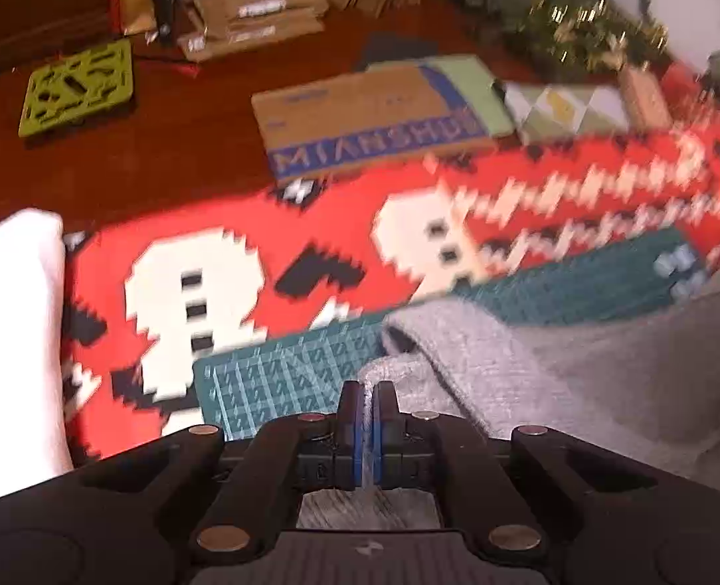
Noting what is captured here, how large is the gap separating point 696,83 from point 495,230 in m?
1.310

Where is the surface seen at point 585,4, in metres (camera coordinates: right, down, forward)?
(0.698, -0.892, 1.233)

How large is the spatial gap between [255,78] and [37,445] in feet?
3.672

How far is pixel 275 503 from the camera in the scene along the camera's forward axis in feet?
0.240

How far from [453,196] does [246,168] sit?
75.0 centimetres

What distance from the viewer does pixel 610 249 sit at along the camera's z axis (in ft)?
0.848

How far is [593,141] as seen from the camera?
1.023 ft

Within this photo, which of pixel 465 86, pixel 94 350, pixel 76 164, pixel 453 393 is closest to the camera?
pixel 453 393

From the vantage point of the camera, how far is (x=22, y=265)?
0.186 meters

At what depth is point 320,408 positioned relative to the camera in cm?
20.3

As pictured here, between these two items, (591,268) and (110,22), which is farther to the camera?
(110,22)

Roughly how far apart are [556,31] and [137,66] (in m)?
1.164

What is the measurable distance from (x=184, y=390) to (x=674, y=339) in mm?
237

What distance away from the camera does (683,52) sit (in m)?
1.218

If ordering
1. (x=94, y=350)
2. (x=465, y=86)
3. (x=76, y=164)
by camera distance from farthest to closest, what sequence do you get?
1. (x=465, y=86)
2. (x=76, y=164)
3. (x=94, y=350)

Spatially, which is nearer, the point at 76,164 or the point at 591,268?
the point at 591,268

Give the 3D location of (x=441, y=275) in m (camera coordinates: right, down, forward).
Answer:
(0.040, -0.009, 0.245)

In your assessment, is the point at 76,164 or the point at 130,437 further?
the point at 76,164

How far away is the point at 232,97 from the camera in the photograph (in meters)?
1.059

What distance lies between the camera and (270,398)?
0.665ft

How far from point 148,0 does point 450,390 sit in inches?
55.03

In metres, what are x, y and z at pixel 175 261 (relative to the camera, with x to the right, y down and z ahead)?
(-0.093, -0.015, 0.236)

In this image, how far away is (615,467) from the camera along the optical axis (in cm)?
7.8
